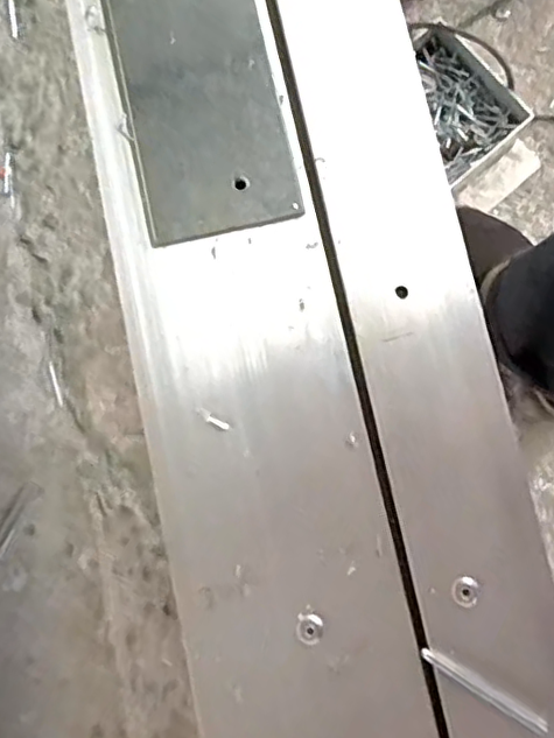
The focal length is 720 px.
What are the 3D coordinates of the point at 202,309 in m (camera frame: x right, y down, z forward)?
(-0.028, -0.024, 0.282)

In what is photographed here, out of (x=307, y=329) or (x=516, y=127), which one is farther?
(x=516, y=127)

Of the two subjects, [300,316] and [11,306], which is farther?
[11,306]

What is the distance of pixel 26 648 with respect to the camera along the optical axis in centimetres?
83.2

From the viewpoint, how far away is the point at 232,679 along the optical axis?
0.280 metres

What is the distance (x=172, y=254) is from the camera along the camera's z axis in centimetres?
28.1

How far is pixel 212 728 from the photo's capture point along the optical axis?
0.280m

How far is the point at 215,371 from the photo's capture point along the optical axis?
0.280 m

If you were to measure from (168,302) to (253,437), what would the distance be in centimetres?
6.1

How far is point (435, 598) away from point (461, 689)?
0.031m

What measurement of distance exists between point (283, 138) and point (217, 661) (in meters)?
0.196

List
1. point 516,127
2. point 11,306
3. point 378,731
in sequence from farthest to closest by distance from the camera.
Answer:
point 11,306, point 516,127, point 378,731

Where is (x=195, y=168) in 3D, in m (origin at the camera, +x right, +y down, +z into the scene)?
(-0.032, -0.080, 0.281)

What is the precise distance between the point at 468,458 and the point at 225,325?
10.6 centimetres

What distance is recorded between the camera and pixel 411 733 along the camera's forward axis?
27.4cm

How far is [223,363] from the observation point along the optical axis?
28.1 centimetres

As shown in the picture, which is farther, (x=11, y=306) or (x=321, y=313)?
(x=11, y=306)

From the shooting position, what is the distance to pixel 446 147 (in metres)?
0.765

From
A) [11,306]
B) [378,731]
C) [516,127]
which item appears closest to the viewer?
[378,731]

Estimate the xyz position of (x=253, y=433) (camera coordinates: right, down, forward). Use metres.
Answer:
(-0.008, 0.023, 0.280)

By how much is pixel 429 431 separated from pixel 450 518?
0.032m

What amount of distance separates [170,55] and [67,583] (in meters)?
0.678

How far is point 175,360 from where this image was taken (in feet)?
0.920
